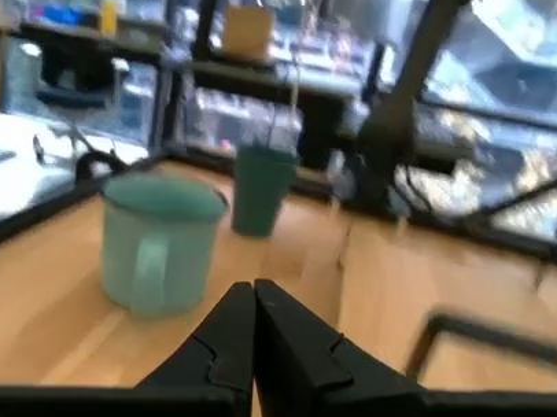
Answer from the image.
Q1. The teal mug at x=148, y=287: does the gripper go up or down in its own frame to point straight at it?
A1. down

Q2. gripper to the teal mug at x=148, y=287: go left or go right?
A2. left

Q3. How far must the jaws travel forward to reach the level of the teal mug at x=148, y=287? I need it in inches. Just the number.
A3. 7.7

